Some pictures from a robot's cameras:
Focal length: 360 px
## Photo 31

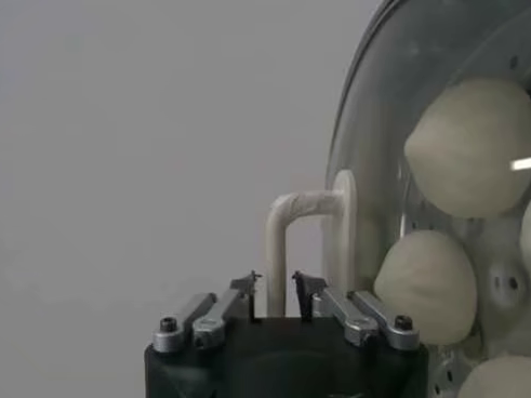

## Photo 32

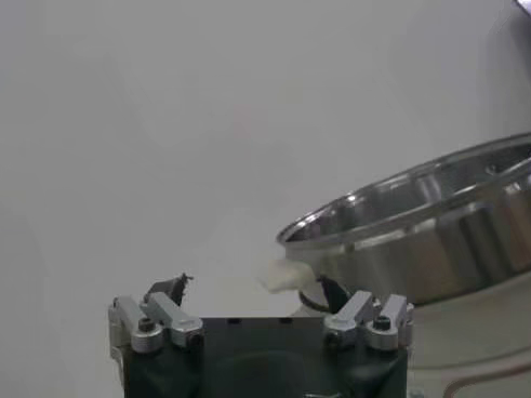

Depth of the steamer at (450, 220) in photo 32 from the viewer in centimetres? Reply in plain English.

Roughly 26.6 centimetres from the viewpoint.

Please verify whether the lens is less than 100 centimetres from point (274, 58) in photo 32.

yes

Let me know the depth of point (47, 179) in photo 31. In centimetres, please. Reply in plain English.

Close to 48.1 centimetres.

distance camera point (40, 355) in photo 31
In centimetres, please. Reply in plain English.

Point (40, 355) in photo 31 sits about 44.5 centimetres away.

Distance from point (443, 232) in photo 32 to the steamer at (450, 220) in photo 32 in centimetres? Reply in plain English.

1.0 centimetres or so.

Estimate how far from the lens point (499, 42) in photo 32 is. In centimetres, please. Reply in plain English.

Maybe 97.4 centimetres.

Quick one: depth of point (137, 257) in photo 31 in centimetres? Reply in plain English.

It's 49.2 centimetres away.

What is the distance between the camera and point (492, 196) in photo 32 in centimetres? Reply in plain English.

Its depth is about 26.3 centimetres.

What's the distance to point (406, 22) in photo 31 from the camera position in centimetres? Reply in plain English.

I'd say 18.9 centimetres.

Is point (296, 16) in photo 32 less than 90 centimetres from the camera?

yes

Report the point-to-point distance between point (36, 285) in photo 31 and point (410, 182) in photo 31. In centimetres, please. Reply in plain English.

Straight line: 46.9 centimetres.

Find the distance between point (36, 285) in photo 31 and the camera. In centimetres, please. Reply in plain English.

45.8 centimetres, roughly.

